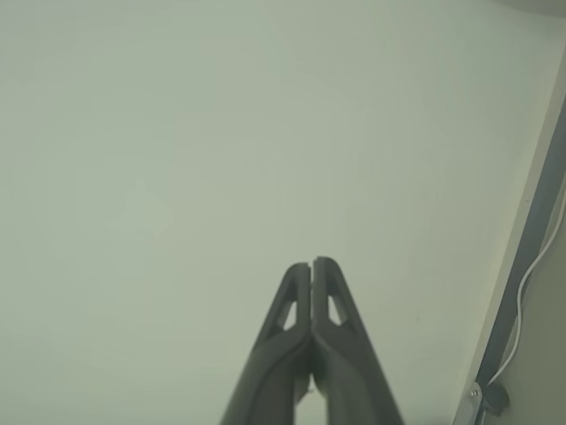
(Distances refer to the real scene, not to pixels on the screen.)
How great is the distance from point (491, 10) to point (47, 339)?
0.930 meters

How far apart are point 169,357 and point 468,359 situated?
0.646m

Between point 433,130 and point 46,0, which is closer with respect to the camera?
point 46,0

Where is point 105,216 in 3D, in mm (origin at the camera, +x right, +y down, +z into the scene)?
(-287, 7, 697)

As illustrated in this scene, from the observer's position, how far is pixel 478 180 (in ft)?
2.315

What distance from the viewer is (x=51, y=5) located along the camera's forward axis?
0.560 meters

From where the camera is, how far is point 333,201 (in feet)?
2.314

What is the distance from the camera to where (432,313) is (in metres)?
0.836

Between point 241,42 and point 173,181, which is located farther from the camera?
point 173,181

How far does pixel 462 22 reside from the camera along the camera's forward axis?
0.592 m

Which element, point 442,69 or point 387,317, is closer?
point 442,69

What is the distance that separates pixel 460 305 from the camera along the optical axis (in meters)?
0.831

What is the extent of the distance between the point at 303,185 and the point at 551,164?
42.4 centimetres

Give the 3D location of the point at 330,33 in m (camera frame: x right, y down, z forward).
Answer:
(0.065, -0.246, 0.588)

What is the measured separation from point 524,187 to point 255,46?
505mm

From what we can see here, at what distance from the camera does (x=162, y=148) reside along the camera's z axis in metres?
0.650

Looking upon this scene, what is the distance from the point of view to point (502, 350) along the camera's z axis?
2.889 ft

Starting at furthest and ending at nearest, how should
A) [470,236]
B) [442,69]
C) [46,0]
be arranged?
[470,236] > [442,69] > [46,0]

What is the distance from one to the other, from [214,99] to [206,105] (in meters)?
0.015

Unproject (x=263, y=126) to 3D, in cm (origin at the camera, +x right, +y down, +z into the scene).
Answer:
(-2.9, -12.8, 64.2)

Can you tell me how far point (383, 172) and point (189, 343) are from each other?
1.618 ft

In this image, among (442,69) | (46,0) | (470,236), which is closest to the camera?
(46,0)

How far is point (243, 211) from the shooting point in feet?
2.314
